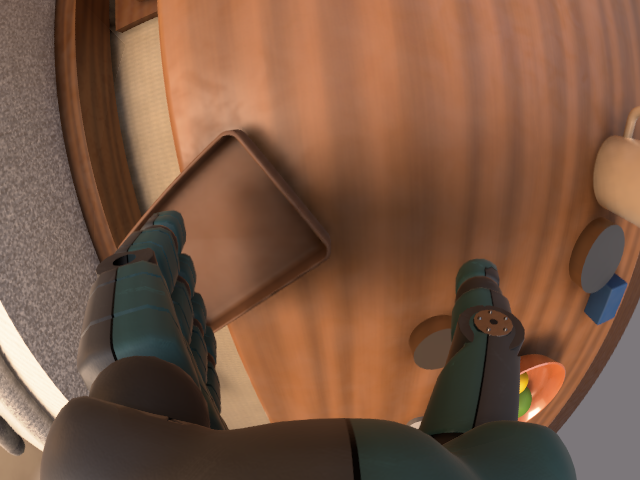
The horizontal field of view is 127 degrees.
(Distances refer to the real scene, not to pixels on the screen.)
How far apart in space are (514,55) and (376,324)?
282mm

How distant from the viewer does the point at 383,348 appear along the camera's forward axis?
0.942ft

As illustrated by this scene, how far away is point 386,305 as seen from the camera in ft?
0.86

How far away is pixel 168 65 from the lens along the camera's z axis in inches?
6.97

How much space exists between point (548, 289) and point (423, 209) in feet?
0.67

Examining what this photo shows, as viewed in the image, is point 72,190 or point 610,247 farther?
point 72,190

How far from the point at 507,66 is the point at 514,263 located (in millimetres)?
188

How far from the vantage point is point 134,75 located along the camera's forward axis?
29.95 inches

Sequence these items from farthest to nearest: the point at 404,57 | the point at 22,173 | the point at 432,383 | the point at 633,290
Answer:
the point at 633,290 > the point at 22,173 > the point at 432,383 > the point at 404,57

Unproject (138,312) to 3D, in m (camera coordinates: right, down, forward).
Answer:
(-0.043, 0.017, 0.058)

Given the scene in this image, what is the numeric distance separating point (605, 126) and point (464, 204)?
0.686 ft

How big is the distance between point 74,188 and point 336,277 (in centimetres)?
93.4

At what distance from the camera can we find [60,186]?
0.62 metres

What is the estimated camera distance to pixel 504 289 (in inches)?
10.19

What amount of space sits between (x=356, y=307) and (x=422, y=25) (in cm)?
25.0

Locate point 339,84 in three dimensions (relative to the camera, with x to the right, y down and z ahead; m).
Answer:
(0.014, -0.113, 0.187)

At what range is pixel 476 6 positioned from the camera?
6.05 inches

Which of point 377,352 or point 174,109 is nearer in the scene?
point 174,109

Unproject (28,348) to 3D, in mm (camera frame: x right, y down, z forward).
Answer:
(-755, 281, 430)

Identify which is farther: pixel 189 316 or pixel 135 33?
pixel 135 33

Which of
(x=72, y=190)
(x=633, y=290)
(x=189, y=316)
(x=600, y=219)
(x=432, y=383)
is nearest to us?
(x=189, y=316)

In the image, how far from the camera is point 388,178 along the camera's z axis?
21.6cm

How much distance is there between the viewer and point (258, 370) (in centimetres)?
30.3
